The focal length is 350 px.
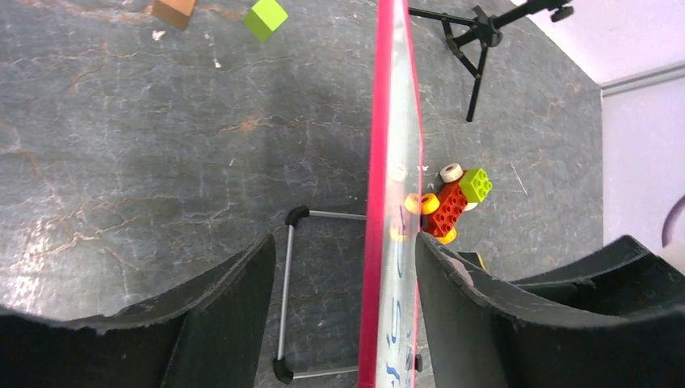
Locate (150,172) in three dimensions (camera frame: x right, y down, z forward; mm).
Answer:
(-149, -17, 262)

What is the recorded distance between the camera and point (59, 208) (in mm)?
229

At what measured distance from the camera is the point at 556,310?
0.065 metres

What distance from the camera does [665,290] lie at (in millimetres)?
195

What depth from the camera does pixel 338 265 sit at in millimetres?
355

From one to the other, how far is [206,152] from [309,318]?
0.586 ft

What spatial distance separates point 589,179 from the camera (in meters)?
0.756

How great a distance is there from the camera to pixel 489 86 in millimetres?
544

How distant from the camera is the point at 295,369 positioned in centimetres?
32.0

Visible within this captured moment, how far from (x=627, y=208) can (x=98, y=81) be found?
0.982 m

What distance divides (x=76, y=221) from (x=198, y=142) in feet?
0.327

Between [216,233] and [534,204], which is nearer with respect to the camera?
[216,233]

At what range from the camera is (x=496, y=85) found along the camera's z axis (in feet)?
1.828

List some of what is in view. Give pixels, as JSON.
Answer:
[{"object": "wire stand", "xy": [284, 299]}]

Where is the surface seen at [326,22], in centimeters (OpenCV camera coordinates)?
(-2.3, -18.3, 36.8)

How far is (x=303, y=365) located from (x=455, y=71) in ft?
1.391

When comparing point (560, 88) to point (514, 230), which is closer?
point (514, 230)

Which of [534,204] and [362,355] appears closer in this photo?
[362,355]
